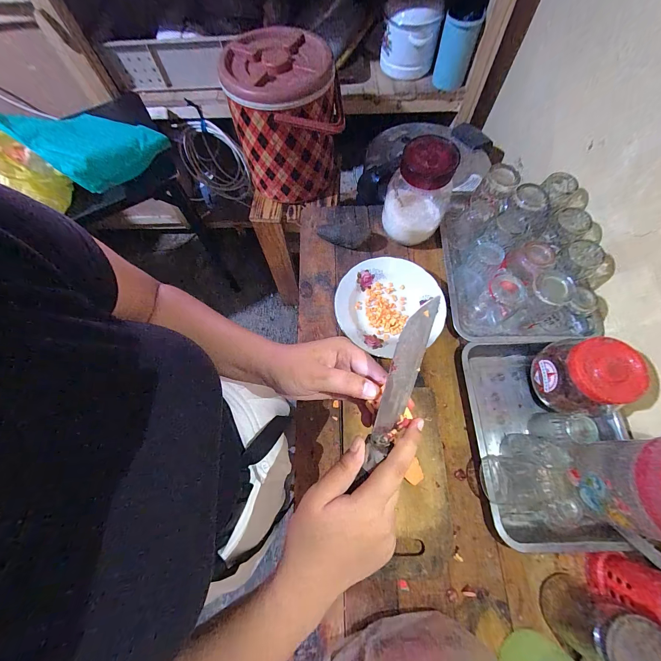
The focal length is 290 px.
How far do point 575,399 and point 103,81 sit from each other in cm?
145.2

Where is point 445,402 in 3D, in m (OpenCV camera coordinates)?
(0.225, 0.140, 0.572)

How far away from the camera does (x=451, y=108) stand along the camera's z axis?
101.2 cm

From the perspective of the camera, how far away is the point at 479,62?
923 millimetres

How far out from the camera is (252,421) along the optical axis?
402mm

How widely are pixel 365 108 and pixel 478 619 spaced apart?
4.290 feet

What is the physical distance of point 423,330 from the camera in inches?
8.56

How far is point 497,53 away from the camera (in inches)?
35.18

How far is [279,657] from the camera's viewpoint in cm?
21.7

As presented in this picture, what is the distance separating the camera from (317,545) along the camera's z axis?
21.8 centimetres

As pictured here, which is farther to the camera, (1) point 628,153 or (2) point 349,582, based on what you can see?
(1) point 628,153

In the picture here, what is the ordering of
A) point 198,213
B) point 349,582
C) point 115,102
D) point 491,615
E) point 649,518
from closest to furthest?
point 349,582 < point 649,518 < point 491,615 < point 115,102 < point 198,213

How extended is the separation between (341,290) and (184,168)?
992mm

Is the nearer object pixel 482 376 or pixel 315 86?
pixel 482 376

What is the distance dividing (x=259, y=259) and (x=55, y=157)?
0.97 metres

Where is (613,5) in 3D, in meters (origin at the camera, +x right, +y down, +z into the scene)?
(0.638, -0.733, 0.659)

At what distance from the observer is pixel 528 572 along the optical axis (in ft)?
1.56

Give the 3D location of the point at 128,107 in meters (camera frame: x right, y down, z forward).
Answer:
(-0.644, -0.713, 0.933)

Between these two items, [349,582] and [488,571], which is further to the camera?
[488,571]

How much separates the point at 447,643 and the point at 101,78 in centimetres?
150.5

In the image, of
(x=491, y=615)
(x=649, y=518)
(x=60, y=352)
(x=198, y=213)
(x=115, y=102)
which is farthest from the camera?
(x=198, y=213)

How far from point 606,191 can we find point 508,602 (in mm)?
765

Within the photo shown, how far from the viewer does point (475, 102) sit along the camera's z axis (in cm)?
100.2
